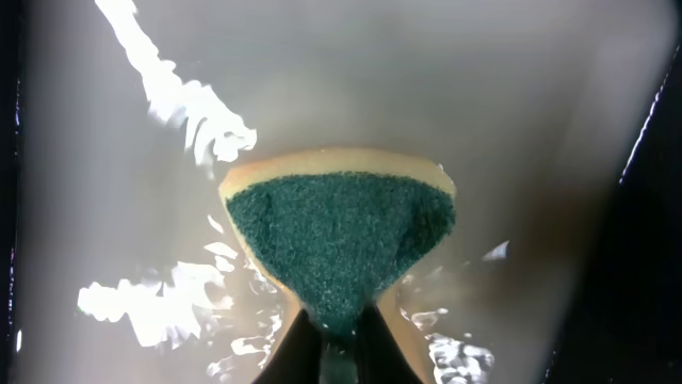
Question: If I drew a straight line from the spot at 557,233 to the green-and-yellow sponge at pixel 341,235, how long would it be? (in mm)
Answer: 75 mm

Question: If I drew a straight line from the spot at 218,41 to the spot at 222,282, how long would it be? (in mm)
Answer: 70 mm

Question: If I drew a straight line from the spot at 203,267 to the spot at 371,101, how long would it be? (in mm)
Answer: 71 mm

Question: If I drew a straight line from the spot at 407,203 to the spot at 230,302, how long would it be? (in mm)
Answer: 67 mm

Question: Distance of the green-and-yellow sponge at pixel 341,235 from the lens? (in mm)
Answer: 76 mm

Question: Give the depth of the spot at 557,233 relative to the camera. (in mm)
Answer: 108 mm

